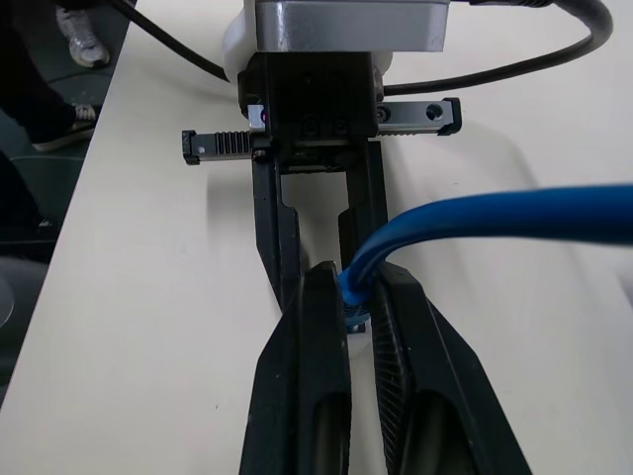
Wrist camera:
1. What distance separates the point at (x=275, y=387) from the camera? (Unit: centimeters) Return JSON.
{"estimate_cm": 6.2}
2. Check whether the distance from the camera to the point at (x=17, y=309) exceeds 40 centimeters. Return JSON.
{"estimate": false}
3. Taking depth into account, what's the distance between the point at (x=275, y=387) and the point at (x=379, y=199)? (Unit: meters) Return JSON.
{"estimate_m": 0.088}
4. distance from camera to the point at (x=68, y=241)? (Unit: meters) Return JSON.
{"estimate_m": 0.170}
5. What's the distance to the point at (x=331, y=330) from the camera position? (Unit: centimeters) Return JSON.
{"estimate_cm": 6.8}
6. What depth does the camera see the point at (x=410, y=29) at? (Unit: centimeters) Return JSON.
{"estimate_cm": 8.4}
